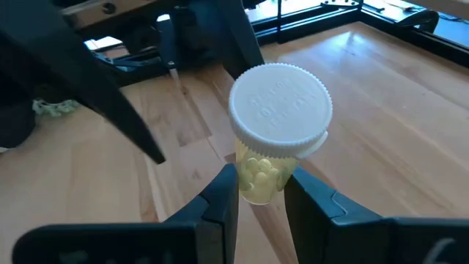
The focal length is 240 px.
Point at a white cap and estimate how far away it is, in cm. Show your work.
Location: (281, 103)
Opposite edges: (230, 109), (331, 112)
Span in pixels = sqrt((331 - 230)^2 + (112 - 109)^2) = 101 px
Actual span: about 2.4 cm
Distance from the camera = focal length * actual span / span in pixels = 240 * 2.4 / 101 = 5.7 cm
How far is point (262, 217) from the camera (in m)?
0.23
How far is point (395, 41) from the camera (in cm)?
44.2
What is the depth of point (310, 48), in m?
0.45
